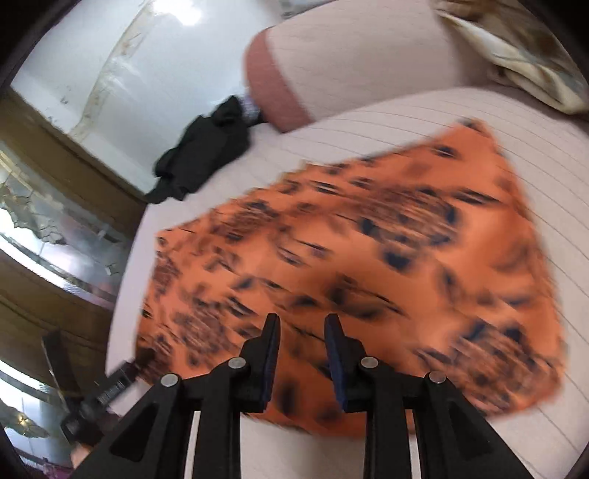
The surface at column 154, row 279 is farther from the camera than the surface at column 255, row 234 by 8.4 centimetres.
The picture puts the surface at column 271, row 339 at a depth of 9.6 centimetres.
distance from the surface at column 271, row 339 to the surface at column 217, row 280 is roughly 15.2 centimetres
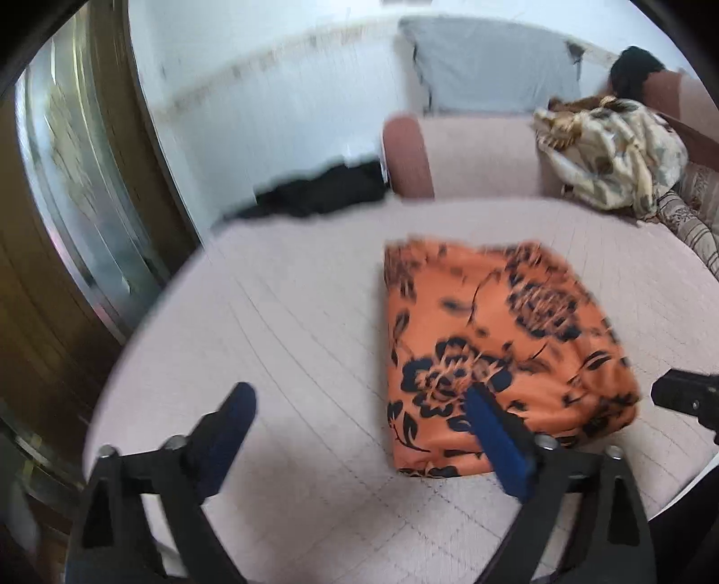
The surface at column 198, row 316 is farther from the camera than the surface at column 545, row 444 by 30.2 centimetres.
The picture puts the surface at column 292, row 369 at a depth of 25.8 centimetres.
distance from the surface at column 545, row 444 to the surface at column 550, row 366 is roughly 12.1 centimetres
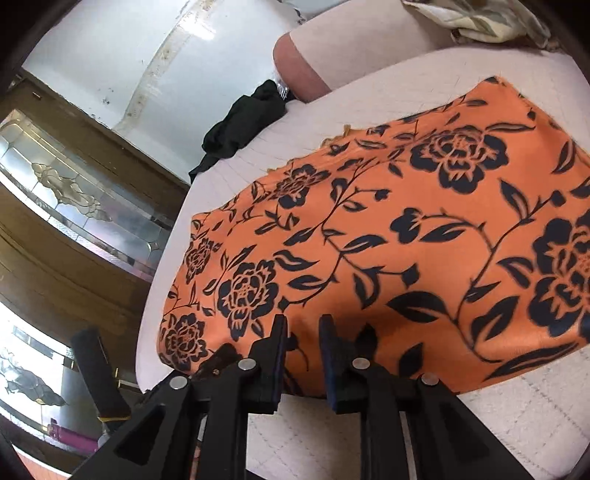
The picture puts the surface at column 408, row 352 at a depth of 9.8 centimetres.
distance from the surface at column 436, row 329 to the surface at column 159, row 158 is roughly 128.8 centimetres
